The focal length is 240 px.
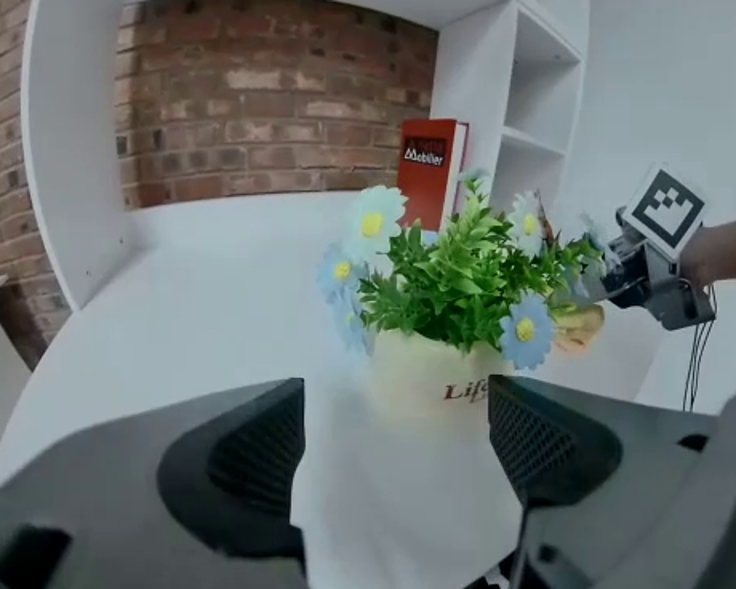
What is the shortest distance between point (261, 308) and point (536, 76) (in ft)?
2.72

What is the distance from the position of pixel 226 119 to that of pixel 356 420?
0.61m

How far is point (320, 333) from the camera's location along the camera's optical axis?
27.9 centimetres

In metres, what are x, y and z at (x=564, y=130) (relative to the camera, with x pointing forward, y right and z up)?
(0.391, 0.474, 0.394)

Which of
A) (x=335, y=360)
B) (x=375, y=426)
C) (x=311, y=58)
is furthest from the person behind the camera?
(x=311, y=58)

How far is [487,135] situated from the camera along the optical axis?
349 millimetres

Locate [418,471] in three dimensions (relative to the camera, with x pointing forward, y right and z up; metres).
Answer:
(0.157, 0.033, -0.130)

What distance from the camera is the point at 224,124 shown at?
0.42 m

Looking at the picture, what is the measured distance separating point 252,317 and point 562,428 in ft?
1.02

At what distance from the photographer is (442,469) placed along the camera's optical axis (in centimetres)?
15.6

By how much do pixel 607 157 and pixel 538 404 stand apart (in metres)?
0.65

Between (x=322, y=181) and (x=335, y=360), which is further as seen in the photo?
(x=322, y=181)

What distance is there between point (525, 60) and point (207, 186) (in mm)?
856

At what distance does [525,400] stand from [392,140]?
2.204 feet

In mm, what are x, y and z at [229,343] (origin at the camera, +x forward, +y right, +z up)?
(256, -153, -56)

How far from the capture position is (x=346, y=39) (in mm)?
383

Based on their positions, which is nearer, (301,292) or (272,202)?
(301,292)

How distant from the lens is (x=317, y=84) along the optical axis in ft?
1.42

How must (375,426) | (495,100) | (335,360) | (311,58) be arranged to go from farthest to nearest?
(311,58)
(495,100)
(335,360)
(375,426)

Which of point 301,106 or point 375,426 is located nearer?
point 375,426

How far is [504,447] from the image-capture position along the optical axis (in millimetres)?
73

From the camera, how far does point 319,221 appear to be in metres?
0.54

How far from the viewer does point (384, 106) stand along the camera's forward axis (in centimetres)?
50.6
